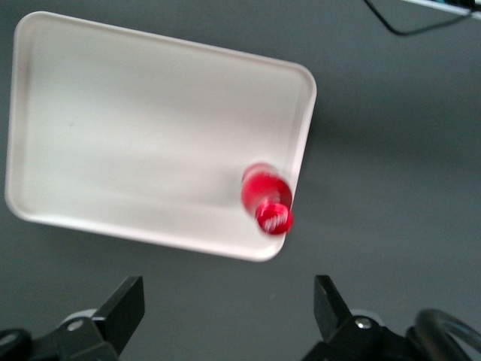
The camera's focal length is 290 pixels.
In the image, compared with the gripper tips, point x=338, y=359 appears lower.
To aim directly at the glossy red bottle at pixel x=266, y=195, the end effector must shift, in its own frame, up.
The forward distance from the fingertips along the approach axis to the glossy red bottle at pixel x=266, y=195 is 0.134 m.
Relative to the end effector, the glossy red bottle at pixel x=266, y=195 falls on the right.
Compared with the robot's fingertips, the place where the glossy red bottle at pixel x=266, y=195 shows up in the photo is higher.
